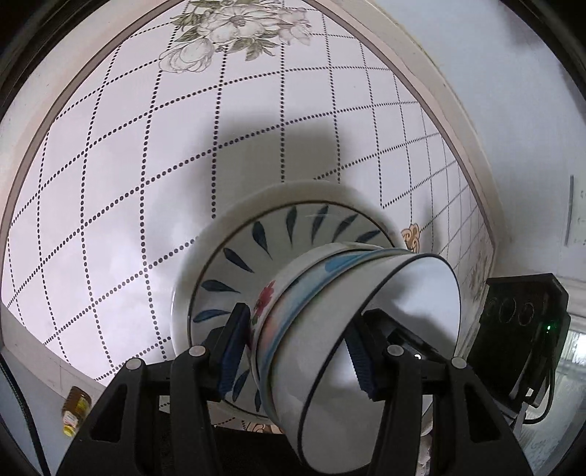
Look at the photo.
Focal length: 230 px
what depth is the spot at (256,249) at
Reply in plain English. The spot at (256,249) appears at a camera distance of 0.161 m.
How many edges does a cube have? A cube has twelve edges.
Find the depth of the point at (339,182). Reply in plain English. The camera is separated from the point at (339,182) by 0.225 m.
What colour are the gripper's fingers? The gripper's fingers are black.
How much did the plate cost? Can't tell from the photo.
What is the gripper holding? A white bowl.
